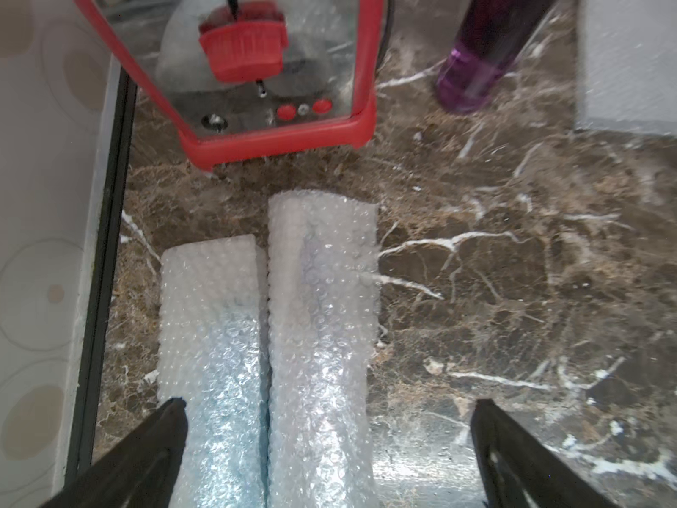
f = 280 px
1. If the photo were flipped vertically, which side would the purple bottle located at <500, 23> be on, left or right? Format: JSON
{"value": "right"}
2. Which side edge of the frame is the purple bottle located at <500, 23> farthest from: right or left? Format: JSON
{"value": "left"}
